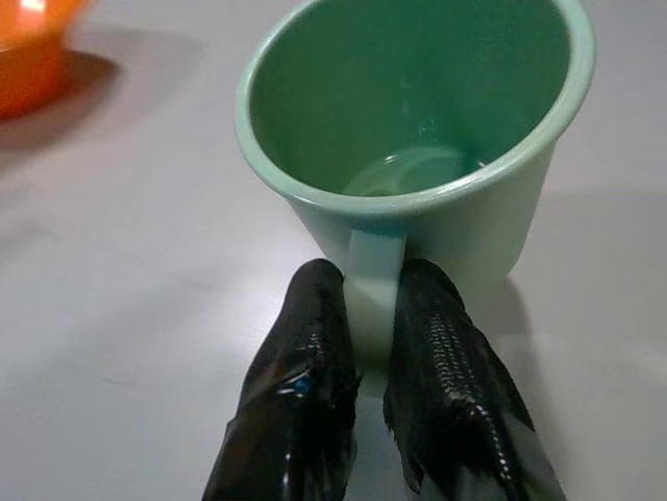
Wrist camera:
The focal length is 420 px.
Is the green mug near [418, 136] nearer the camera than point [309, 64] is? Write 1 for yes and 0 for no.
0
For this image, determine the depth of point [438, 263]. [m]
About 0.100m
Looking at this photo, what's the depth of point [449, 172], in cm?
About 16.2cm
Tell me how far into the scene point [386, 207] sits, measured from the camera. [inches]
About 3.1in
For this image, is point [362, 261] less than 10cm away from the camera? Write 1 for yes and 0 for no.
1
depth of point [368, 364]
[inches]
About 3.1in
